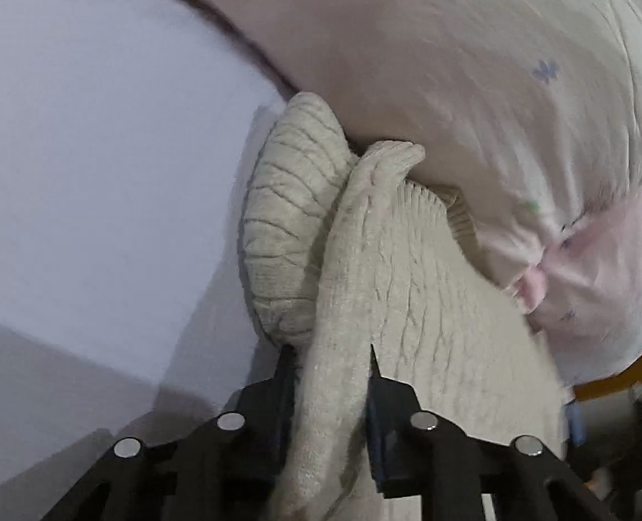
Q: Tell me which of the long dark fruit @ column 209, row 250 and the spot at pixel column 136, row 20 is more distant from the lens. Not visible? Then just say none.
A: none
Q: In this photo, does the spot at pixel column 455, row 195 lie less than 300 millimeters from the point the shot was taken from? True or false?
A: true
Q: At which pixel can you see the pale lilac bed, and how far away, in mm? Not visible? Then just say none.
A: column 49, row 141, 78 millimeters
